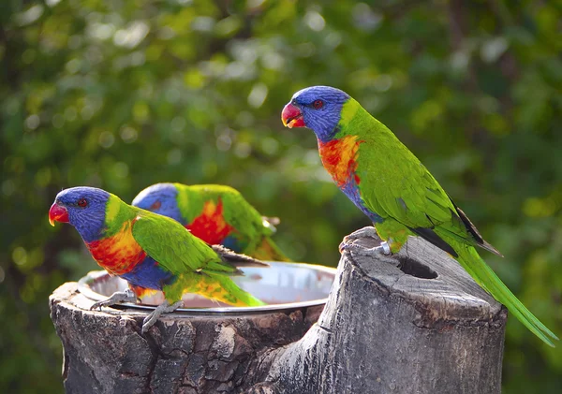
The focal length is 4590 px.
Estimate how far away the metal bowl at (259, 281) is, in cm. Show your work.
Edges: (83, 296), (332, 283)
Physical size ≈ 18.3 cm
Apparent size = √((332 − 83)² + (296 − 283)²) = 249 px
Distance = focal length × physical size / apparent size = 4590 × 18.3 / 249 = 337.3 cm
